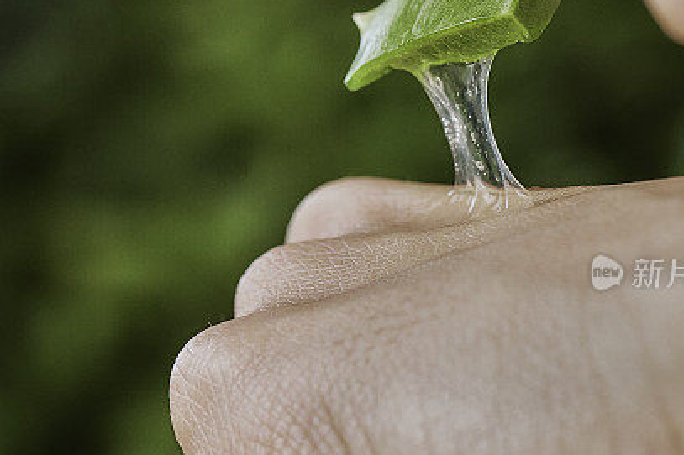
**Question:** Which of the clear gel and point (471, 284) is at the greater distance from the camera?
**Answer:** The clear gel.

**Question:** How much is the distance from point (451, 289) to the clear gel at (471, 131)?
**Answer:** Roughly 2.1 inches.

**Question:** is point (602, 341) closer than 20 inches to the camera
True or false?
**Answer:** True.

**Question:** Let me know the depth of point (673, 403).
**Answer:** Roughly 8.7 inches.

**Question:** I need the actual distance from point (602, 341) to point (471, 284), not the on-screen one.
**Answer:** Roughly 0.7 inches.

**Question:** What's the camera depth reading for point (451, 289)?
**Answer:** Roughly 9.3 inches.

